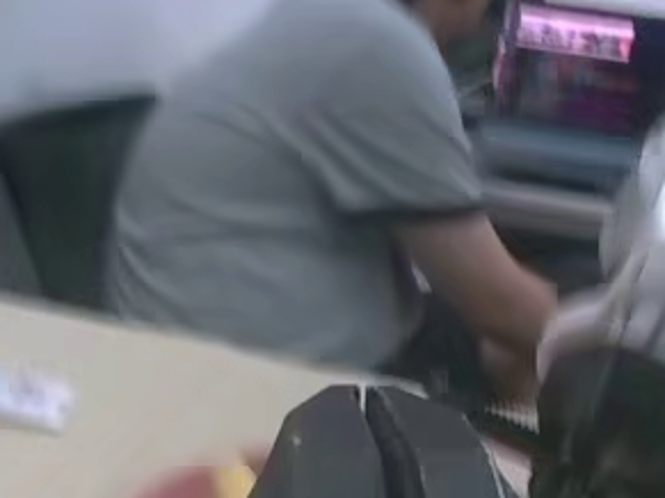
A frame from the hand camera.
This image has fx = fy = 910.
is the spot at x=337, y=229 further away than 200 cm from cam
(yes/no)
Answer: no
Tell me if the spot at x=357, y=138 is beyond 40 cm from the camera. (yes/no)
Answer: yes
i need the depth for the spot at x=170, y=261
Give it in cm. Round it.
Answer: 94
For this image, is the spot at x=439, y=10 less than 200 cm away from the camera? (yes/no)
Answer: yes
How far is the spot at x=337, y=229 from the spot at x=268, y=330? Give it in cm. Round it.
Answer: 13
